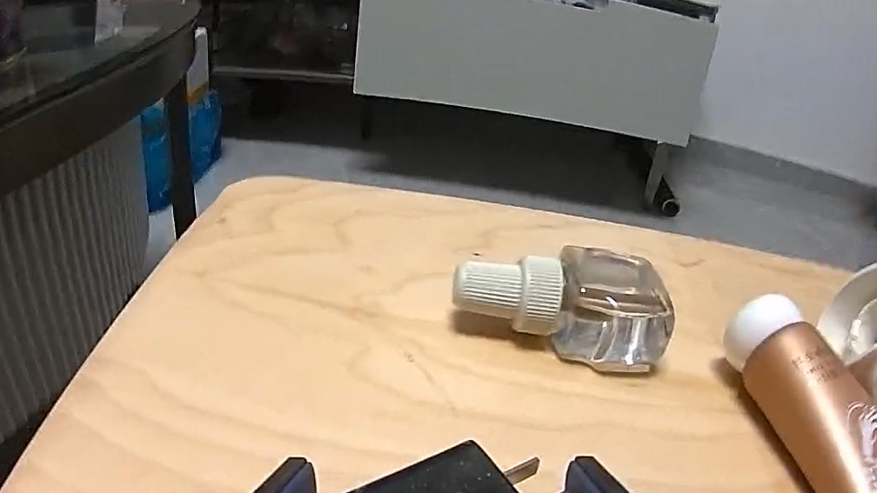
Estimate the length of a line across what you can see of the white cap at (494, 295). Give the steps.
Physical size ≈ 4.1 cm
Endpoints: (452, 295), (562, 295)
Size in pixels = 562 - 452 = 110 px
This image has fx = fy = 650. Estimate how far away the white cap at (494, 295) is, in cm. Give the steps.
Distance from the camera = focal length × physical size / size in pixels = 650 × 4.1 / 110 = 24.2 cm
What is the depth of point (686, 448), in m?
0.212
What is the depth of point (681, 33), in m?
0.983
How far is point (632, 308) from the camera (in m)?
0.237
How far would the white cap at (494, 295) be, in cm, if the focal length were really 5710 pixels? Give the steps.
Distance from the camera = focal length × physical size / size in pixels = 5710 × 4.1 / 110 = 212.8 cm
